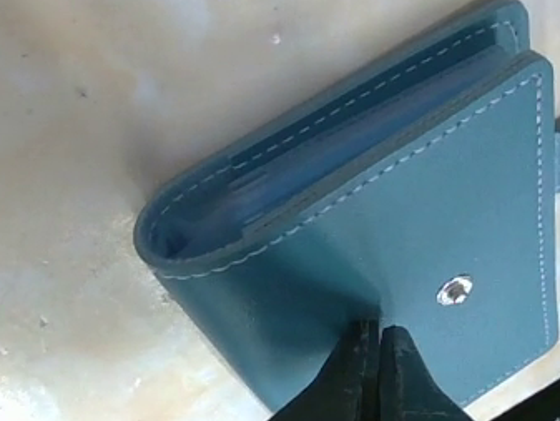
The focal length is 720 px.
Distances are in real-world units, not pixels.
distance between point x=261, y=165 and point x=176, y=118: 16 mm
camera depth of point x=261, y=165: 122 mm
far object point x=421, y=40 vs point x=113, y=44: point x=421, y=40
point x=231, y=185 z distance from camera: 121 mm
